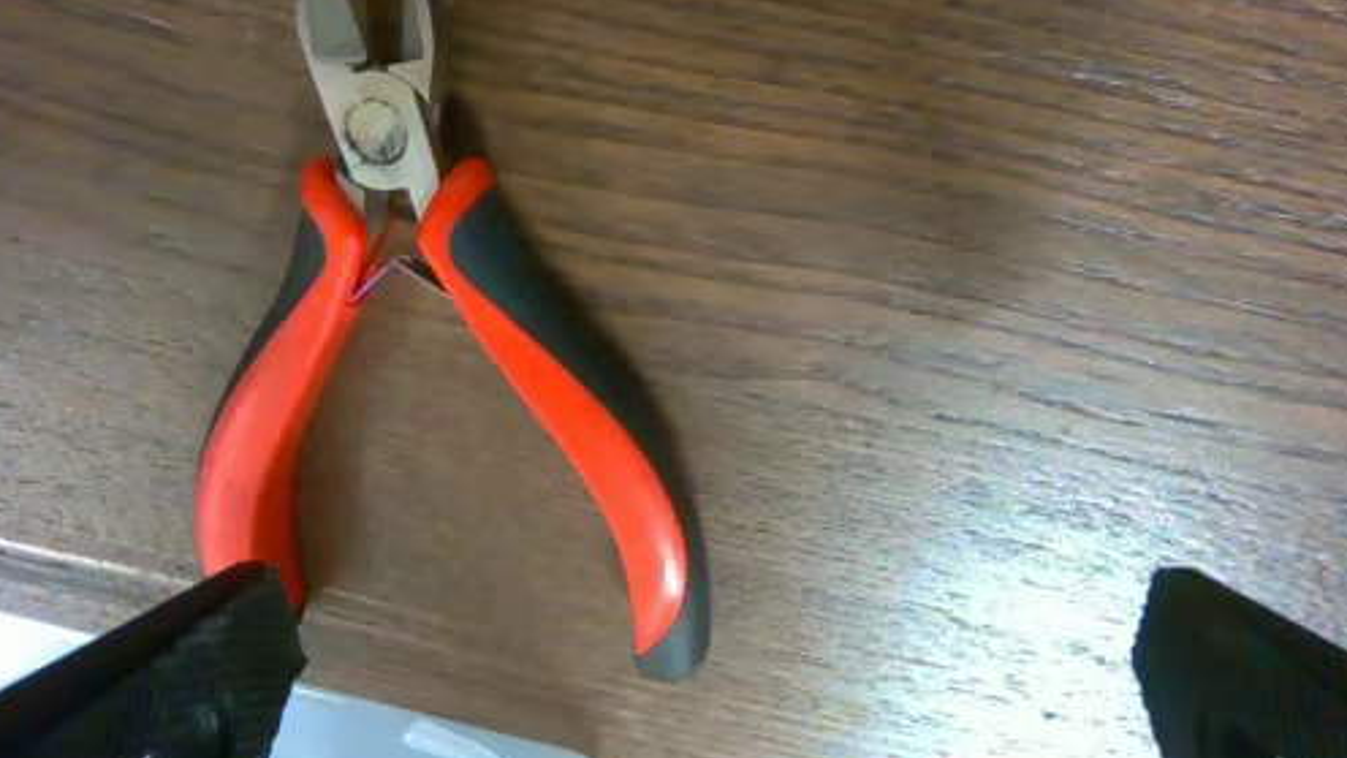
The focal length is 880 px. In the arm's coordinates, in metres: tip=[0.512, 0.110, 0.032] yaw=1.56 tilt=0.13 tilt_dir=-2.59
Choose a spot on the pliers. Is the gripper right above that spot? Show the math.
Pliers: at (566, 370)
Where the gripper would land: (725, 439)
Gap right in the picture ≈ -0.021 m
Gap up in the picture ≈ 0.013 m
Picture right, in the arm's axes = (cos(yaw), sin(yaw)) = (cos(1.56), sin(1.56)) = (0.011, 1.000)
Picture up, in the arm's axes = (-sin(yaw), cos(yaw)) = (-1.000, 0.011)
Move = gap right × picture right + gap up × picture up = -0.021 × (0.011, 1.000) + 0.013 × (-1.000, 0.011) = (-0.013, -0.021) m
New position = tip + move = (0.512, 0.110) + (-0.013, -0.021) = (0.499, 0.089) m
Distance to move = √((-0.013)² + (-0.021)²) = 0.025 m
Lined up (within 0.02 m)? 0.025 ≥ 0.02, so no
